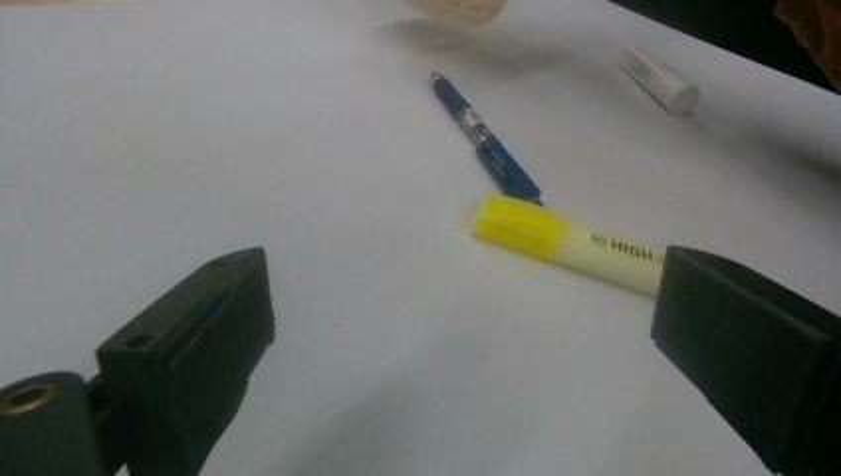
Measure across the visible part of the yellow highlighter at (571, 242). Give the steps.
Physical size ≈ 2.1 cm
Edge pixels: (564, 264), (578, 222)
Size in the image = sqrt((578 - 564)^2 + (264 - 222)^2) = 44 px
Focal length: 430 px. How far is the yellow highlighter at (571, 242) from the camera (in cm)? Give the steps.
Depth = focal length * physical size / size in the image = 430 * 2.1 / 44 = 20.5 cm
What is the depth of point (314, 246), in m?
0.188
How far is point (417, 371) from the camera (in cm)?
15.4
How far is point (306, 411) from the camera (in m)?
0.138
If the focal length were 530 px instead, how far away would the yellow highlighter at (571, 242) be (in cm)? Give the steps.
Depth = focal length * physical size / size in the image = 530 * 2.1 / 44 = 25.3 cm
